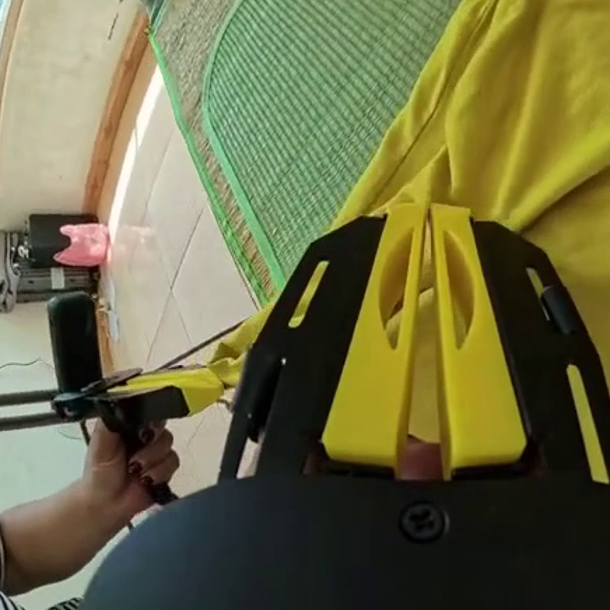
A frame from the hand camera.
Operator: So how far away from us is the surface at 351,157 in this picture? Report lengths in meters. Answer in JSON.
Robot: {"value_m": 0.27}
Operator: Give the depth of the surface at 175,248 relative to the camera. Report lengths in meters. Answer in JSON.
Robot: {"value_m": 1.84}
Operator: Is the gap between the camera and the surface at 501,410 smaller than 0.05 m? Answer in JSON.
Robot: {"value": false}
Operator: Distance of the surface at 107,322 from camera < 5.9 m? Answer in JSON.
Robot: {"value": true}
Operator: Estimate the distance between the camera and the surface at 238,293. Report lengths in meters. Answer in JSON.
Robot: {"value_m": 1.36}
